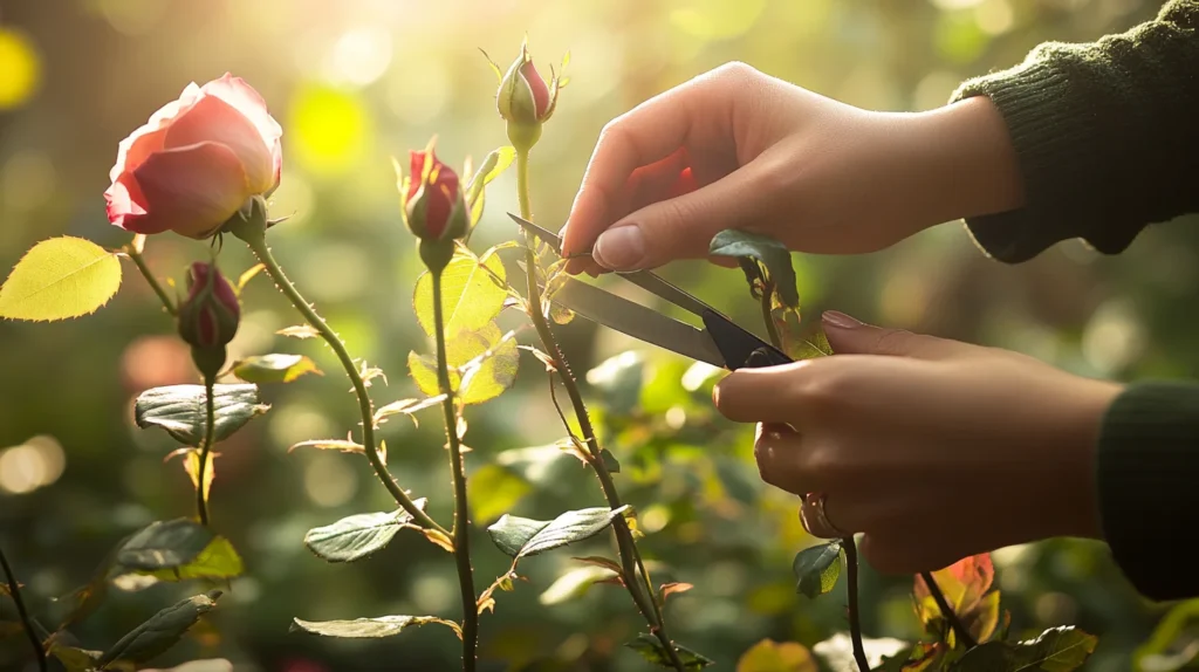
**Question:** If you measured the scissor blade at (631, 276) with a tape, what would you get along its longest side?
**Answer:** 8.6 centimeters.

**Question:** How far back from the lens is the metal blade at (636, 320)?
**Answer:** 51.6 centimeters.

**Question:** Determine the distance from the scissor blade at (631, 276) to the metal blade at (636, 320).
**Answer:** 2.6 centimeters.

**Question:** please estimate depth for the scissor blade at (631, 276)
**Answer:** 53.5 centimeters.

